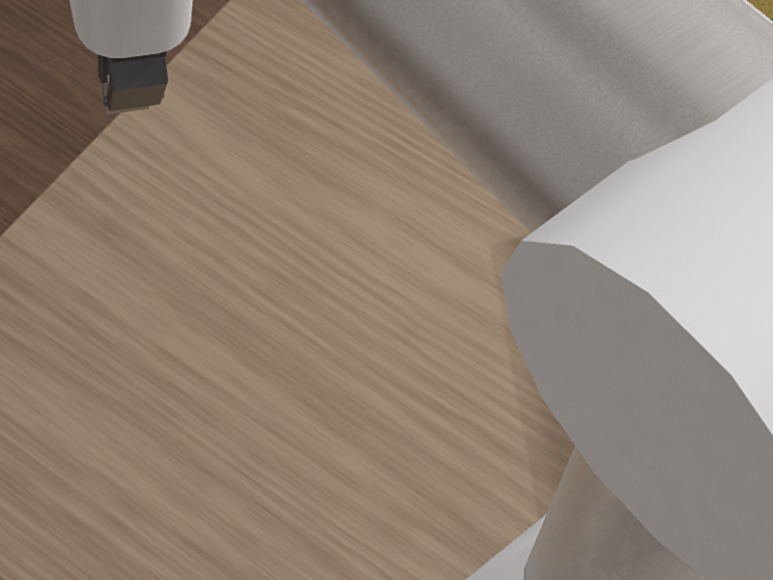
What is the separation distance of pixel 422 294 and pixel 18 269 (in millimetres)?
248

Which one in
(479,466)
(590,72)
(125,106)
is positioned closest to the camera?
(590,72)

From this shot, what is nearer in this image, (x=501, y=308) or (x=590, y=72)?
(x=590, y=72)

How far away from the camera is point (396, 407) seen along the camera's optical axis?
90.6 cm

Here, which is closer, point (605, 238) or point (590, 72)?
point (605, 238)

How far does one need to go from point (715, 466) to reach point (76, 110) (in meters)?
1.680

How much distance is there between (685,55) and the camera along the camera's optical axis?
13.48 inches

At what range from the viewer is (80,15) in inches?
25.39

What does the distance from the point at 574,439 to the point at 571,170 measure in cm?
6.9

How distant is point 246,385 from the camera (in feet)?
2.998

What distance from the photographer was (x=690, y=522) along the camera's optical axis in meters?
0.348

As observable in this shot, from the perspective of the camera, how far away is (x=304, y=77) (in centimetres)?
101.4

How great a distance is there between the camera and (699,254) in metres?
0.298

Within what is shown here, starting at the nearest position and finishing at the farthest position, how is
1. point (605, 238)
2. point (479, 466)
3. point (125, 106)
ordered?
point (605, 238), point (125, 106), point (479, 466)

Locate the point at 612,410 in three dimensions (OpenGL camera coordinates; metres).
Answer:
(0.050, -0.027, -0.346)

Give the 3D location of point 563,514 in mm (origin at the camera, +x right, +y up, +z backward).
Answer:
(57, -72, -496)

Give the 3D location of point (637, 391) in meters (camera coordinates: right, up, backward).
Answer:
(0.053, -0.021, -0.328)

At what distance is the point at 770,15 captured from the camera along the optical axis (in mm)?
1017

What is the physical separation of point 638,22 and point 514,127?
37 millimetres

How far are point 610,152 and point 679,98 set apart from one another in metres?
0.019

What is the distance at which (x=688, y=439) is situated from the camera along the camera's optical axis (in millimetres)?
321

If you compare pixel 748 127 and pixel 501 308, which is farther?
pixel 501 308

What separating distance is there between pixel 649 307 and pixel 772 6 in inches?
29.99
